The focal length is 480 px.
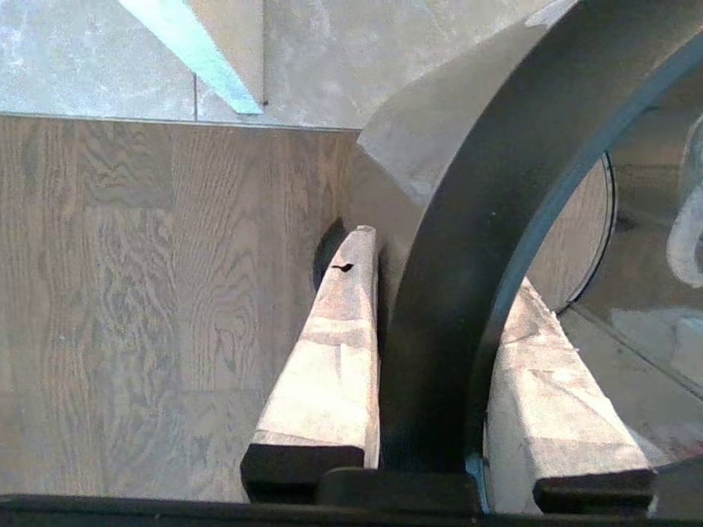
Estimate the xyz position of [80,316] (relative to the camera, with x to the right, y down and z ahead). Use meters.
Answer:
(-0.441, 0.087, 0.793)

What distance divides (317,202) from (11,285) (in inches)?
19.68

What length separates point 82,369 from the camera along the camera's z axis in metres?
0.809

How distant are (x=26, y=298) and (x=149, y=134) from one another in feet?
1.075

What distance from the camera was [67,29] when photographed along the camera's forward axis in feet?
2.414

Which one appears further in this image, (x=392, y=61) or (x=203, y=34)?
(x=392, y=61)

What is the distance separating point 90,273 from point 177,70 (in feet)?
1.151

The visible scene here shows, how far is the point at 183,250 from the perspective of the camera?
0.794 meters

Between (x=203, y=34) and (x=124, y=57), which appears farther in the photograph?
(x=124, y=57)

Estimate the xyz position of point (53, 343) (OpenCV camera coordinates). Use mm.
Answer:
(-485, 131, 797)

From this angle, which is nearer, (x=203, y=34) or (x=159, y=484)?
(x=203, y=34)

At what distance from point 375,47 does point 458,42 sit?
139 millimetres

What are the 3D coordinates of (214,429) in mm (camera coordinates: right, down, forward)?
(-241, 294, 847)

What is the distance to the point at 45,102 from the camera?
0.744 m

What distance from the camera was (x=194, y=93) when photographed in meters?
0.763

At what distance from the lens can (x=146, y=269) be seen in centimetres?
79.2

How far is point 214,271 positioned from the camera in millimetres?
803

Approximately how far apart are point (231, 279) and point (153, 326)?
0.151m

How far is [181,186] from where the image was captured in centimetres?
77.9

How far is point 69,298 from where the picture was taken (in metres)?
0.787

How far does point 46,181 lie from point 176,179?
0.631 ft
